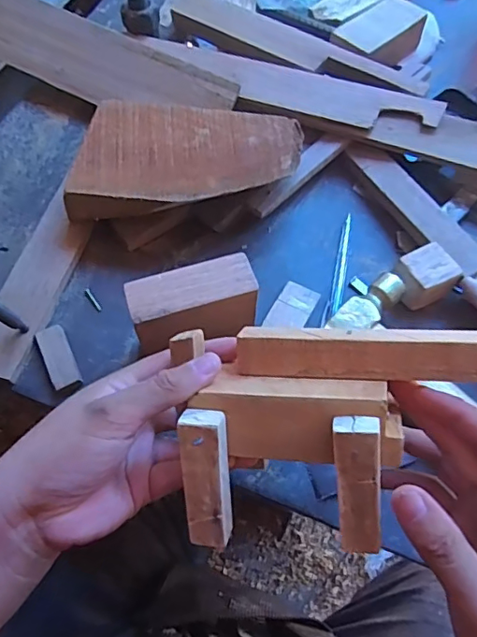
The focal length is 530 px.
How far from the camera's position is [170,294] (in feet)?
1.200

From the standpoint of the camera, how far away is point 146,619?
0.479 metres

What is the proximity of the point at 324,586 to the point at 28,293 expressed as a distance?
0.836 m

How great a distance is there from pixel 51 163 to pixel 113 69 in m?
0.112

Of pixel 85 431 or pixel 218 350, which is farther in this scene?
pixel 218 350

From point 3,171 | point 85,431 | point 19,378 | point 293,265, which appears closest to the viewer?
point 85,431

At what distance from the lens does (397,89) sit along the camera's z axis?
512mm

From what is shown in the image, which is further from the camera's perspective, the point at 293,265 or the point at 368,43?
the point at 368,43

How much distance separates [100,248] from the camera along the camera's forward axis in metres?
0.484

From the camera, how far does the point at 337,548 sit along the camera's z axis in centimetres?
100.7

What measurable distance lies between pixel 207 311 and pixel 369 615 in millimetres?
448

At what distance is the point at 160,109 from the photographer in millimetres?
488

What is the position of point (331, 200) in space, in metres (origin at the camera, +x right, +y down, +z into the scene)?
(0.089, -0.113, 0.513)

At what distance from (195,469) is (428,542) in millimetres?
117

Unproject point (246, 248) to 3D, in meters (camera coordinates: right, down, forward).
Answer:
(0.007, -0.064, 0.489)

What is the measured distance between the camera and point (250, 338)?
289 mm

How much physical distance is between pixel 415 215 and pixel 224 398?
0.290 metres

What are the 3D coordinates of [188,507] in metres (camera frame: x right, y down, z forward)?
(-0.027, 0.102, 0.278)

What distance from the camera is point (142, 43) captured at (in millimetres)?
539

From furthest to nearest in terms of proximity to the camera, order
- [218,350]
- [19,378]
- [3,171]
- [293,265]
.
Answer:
1. [3,171]
2. [293,265]
3. [19,378]
4. [218,350]

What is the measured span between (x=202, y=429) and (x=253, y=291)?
132 millimetres

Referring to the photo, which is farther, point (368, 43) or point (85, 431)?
point (368, 43)

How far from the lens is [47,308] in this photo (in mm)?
456
